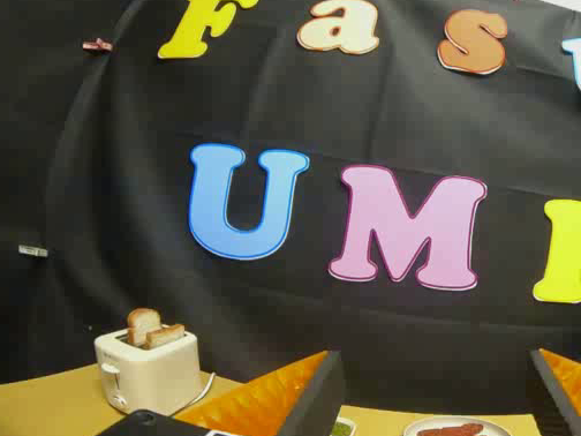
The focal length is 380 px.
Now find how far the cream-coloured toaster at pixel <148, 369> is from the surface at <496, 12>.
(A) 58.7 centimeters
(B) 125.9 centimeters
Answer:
(B)
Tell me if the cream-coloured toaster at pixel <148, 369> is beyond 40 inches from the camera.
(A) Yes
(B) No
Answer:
(B)
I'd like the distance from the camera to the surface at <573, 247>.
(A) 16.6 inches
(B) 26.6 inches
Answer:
(B)
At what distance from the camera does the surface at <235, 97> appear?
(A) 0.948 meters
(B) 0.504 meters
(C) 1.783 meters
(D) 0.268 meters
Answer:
(A)
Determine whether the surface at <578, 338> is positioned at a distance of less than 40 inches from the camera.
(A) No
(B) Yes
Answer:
(B)
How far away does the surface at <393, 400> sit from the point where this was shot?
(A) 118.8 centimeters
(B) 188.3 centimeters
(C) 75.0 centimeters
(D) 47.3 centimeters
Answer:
(C)
